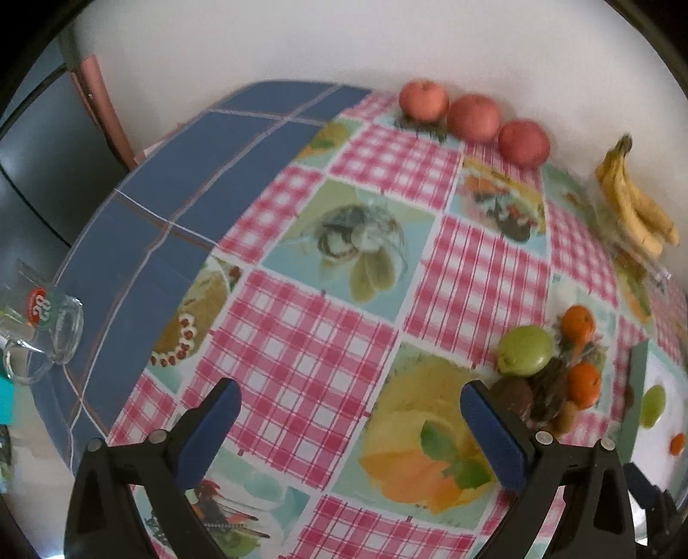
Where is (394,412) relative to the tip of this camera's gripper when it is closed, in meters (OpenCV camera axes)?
(0.030, 0.038, 0.031)

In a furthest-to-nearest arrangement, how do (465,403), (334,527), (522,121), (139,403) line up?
(522,121)
(139,403)
(334,527)
(465,403)

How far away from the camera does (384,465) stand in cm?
14.7

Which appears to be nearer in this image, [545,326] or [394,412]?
[394,412]

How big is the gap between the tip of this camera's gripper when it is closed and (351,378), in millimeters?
43

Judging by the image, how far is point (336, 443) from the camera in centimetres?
15.3

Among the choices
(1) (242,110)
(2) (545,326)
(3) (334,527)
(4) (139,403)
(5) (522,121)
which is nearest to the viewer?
(3) (334,527)

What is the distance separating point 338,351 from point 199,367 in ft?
0.346

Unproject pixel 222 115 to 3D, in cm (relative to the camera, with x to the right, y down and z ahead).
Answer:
(-21.2, -31.5, 32.5)

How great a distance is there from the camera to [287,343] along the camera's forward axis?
180mm

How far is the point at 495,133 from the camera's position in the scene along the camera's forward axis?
257 mm

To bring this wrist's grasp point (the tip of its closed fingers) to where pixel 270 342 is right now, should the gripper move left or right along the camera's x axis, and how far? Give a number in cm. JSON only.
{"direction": "left", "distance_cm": 5.5}

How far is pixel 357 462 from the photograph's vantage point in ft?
0.486

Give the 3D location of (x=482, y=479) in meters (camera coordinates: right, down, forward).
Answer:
(0.096, 0.126, 0.140)

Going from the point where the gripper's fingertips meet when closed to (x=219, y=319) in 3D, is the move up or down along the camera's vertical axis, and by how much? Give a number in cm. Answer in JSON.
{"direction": "up", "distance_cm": 2.2}

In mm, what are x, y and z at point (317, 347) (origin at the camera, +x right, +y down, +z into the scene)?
(-21, 30, 179)

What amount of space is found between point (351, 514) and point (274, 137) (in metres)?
0.395

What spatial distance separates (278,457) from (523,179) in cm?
39.6

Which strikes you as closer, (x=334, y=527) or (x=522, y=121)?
(x=334, y=527)

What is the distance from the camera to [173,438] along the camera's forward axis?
0.198ft

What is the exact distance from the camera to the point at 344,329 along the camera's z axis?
0.184 meters

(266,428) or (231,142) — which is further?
(231,142)

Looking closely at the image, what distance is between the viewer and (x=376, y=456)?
150 millimetres

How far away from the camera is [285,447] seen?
15.1 cm

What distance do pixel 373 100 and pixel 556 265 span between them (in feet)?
1.170

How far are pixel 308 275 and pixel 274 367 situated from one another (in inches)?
2.89

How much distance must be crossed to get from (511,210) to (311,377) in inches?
10.09
